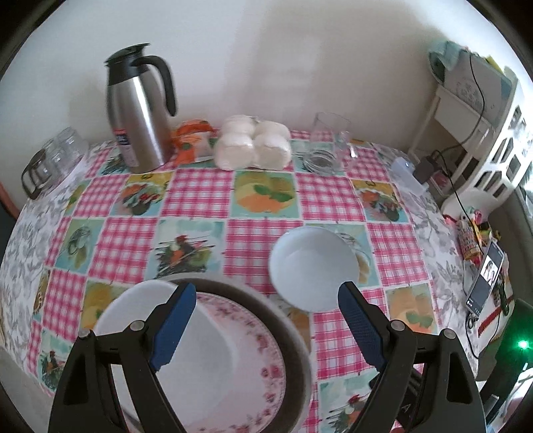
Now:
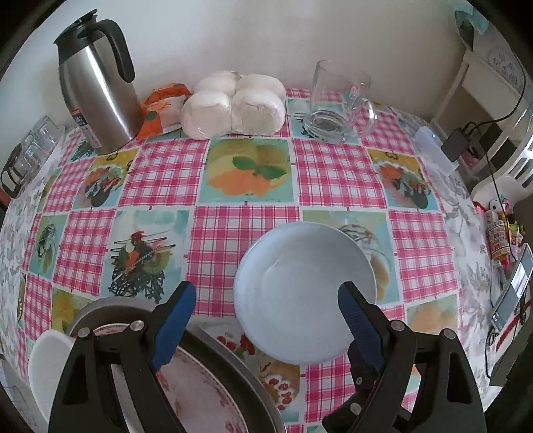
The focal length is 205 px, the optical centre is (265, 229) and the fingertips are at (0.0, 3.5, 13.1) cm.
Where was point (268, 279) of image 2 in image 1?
[287, 264]
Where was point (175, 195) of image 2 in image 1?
[212, 210]
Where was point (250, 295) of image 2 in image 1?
[275, 277]
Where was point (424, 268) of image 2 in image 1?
[397, 263]
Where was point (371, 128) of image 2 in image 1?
[354, 162]
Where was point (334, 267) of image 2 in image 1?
[330, 257]
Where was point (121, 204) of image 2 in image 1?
[163, 214]
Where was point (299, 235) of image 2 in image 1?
[308, 235]
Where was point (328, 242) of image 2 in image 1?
[325, 240]
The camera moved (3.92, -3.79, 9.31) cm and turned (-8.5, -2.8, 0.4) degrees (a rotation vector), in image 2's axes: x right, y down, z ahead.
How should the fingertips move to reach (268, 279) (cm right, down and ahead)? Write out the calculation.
In image 1: (287, 264)
Lens distortion: small
Corrected for the turn = (287, 264) rotated by (8.5, 2.8, -0.4) degrees = (297, 233)
Disparity in y = 233 - 279 = -46 px
Pixels from centre = 233 - 229 = 4 px
Depth = (focal length * move down - pixels from centre * move ahead) / disparity = (205 * (-3.79) - 4 * 9.31) / (-46) = (-776.95 - 37.24) / (-46) = -814.19 / (-46) = 17.7 cm
Right of the camera: about 0.3 cm
Down from the camera: about 4.5 cm
Offset = (right, down, depth) - fingertips = (0.3, 4.5, 17.7) - (0.0, 3.5, 13.1) = (0.3, 1.0, 4.6) cm
Between the fingers? no
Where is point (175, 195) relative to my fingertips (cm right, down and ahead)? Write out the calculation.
In image 1: (212, 210)
Lens distortion: too large to triangulate
Depth: about 24.1 cm
Right of the camera: about -11.5 cm
Down from the camera: about -4.3 cm
Offset = (right, down, depth) - fingertips = (-11.5, -4.3, 24.1) - (0.0, 3.5, 13.1) = (-11.5, -7.8, 11.0) cm
Between the fingers? no
